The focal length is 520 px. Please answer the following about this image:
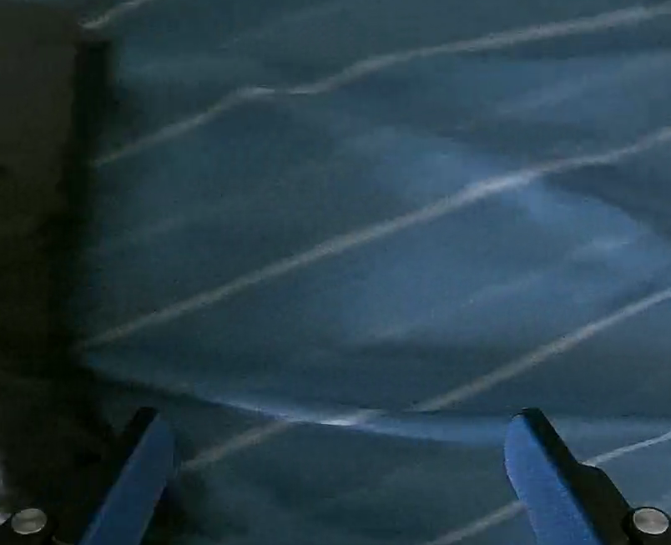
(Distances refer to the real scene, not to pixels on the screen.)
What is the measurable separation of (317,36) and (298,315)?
0.362 feet

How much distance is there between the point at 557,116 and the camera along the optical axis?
18.6 centimetres

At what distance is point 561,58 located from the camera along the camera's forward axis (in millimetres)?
188

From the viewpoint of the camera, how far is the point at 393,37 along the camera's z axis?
0.19 m

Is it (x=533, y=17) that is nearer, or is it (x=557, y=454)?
(x=557, y=454)

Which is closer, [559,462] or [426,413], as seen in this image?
[559,462]

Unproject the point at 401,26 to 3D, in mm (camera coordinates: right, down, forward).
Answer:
(26, -100, 190)

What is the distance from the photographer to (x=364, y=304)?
0.18 m

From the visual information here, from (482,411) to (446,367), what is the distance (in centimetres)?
2.2

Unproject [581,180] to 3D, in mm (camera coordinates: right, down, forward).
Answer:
(98, -37, 184)

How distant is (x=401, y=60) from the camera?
18.9 cm

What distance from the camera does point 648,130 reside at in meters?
0.18

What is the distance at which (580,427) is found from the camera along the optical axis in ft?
0.58

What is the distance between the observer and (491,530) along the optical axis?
172 mm

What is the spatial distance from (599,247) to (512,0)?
112 millimetres

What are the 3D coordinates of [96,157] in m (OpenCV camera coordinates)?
(-0.096, -0.046, 0.185)

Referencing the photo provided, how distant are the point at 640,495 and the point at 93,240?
246mm

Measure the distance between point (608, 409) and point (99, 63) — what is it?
25.5 cm

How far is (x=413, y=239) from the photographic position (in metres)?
0.18

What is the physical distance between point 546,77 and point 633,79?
4.5 centimetres
